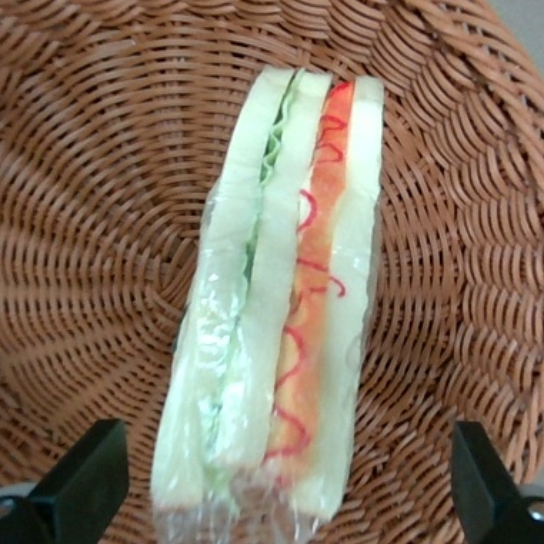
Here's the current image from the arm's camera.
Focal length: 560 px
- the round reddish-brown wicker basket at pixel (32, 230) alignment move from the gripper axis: left 11.6 cm and up 4.9 cm
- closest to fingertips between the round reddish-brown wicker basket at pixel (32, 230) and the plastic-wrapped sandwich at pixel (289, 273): plastic-wrapped sandwich
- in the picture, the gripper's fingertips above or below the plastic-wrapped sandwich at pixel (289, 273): below
